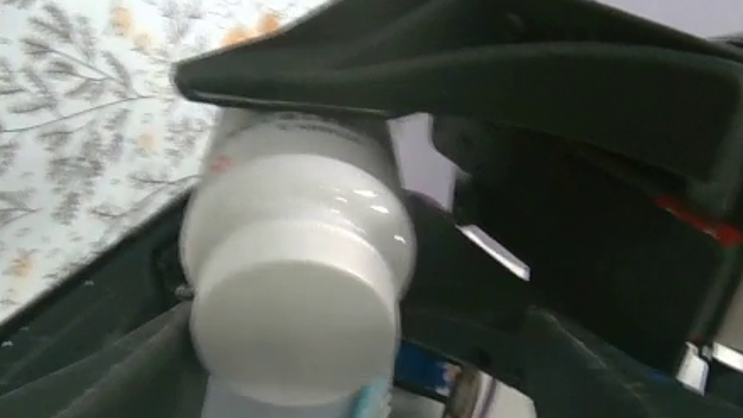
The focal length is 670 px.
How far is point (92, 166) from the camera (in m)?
0.338
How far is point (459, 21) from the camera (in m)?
0.162
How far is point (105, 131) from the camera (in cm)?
34.1
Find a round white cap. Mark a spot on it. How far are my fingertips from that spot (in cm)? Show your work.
Where the fingertips would meet: pixel (368, 320), depth ~ 14.9 cm
Round white cap: pixel (295, 305), depth ~ 12.1 cm
Forward = object depth - fingertip depth = 12.1 - 14.9 = -2.8 cm
Right of the fingertips ~ -1.3 cm
Down from the fingertips ~ -0.6 cm
Straight-line distance = sqrt(forward**2 + right**2 + down**2) = sqrt((-2.8)**2 + (-1.3)**2 + (-0.6)**2) = 3.1 cm
